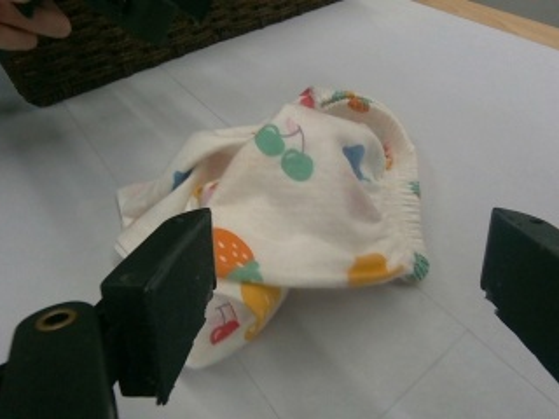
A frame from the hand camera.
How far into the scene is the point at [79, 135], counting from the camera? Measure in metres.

about 0.314 metres

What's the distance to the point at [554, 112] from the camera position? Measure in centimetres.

about 27.7 centimetres

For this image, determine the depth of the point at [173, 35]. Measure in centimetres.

about 37.3 centimetres

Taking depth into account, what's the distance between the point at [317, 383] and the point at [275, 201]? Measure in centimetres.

about 8.4 centimetres

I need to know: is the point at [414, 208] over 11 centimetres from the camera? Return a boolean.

true

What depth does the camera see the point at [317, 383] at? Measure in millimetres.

about 169 millimetres

